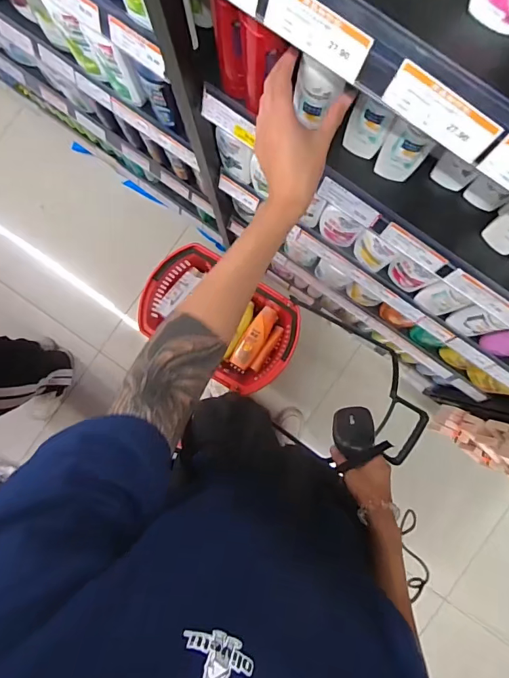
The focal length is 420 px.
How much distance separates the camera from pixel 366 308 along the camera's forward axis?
3.713 feet

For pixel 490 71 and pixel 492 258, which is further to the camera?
pixel 492 258

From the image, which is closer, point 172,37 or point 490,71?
point 490,71

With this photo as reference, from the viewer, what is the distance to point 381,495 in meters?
0.588

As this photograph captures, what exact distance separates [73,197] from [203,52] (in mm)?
1360

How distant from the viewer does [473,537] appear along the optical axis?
1.659 meters

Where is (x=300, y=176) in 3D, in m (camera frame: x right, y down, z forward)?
(0.048, -0.171, 0.437)

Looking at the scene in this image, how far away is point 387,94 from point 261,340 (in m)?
1.017

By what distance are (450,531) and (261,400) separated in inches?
37.32

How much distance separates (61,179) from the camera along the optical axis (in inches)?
66.23

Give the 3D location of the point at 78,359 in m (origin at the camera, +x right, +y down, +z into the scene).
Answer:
(-0.695, 0.081, 1.645)

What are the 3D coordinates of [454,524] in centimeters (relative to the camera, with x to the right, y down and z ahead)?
(80.8, 75.0, 168.2)

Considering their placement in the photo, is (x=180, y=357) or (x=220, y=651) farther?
(x=180, y=357)

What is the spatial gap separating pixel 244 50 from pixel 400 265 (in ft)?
1.509

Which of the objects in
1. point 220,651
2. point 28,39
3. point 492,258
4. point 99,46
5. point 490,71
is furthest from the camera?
point 28,39

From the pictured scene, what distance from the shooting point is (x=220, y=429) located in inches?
29.20

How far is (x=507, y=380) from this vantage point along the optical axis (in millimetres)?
853

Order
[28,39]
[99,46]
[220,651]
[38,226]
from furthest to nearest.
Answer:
[38,226]
[28,39]
[99,46]
[220,651]

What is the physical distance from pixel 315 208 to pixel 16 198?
143.8cm

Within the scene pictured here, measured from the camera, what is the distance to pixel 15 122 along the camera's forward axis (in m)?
1.545

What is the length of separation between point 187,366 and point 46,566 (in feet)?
0.681

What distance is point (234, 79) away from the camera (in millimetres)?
547

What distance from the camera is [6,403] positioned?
4.021 ft
